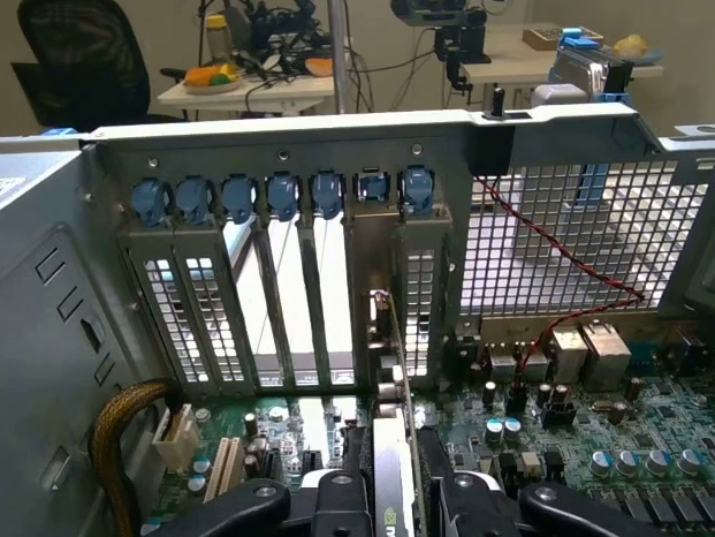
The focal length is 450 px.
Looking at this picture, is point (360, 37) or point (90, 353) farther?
point (360, 37)

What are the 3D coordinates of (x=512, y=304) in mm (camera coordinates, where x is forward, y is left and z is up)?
(249, -85, -20)

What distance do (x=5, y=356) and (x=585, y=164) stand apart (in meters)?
0.229

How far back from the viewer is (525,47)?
1.917 meters

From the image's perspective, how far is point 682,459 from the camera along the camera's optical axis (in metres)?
0.209

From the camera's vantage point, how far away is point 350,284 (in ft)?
0.709

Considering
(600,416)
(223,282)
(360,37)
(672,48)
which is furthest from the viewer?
(360,37)

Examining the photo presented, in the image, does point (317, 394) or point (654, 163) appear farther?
point (317, 394)

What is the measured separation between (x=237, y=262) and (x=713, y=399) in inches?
13.47

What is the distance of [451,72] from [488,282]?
67.24 inches

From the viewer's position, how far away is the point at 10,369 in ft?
0.467

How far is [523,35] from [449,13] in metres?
0.663

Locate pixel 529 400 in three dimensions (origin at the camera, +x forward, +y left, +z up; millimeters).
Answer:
(248, -94, -73)

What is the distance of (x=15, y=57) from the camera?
2957 millimetres

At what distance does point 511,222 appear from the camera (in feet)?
0.717

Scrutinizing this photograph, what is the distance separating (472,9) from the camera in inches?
66.35

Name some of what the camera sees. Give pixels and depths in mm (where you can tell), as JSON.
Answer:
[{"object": "gpu", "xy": [392, 475]}, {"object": "motherboard", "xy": [587, 428], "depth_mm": 232}, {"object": "office chair", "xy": [82, 59], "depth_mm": 2121}, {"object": "braided cable", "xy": [116, 428]}, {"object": "blue clips", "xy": [282, 196], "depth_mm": 199}]

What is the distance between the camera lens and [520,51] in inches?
72.75
